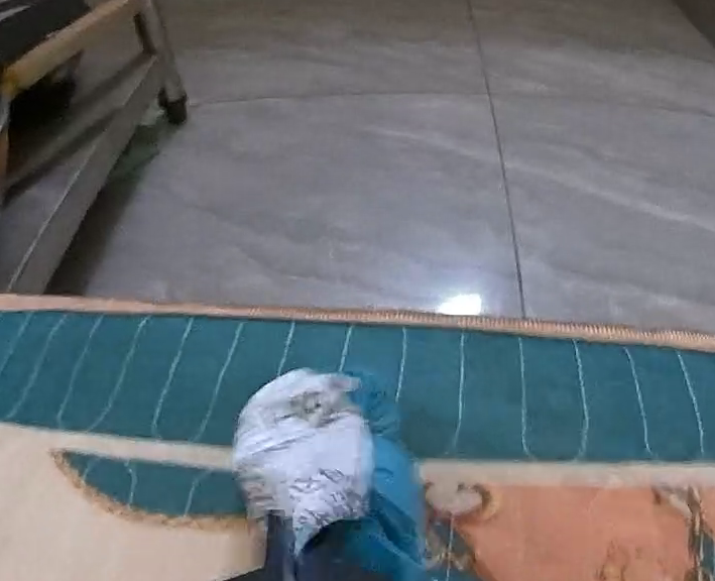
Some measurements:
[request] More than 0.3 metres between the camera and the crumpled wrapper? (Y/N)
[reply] N
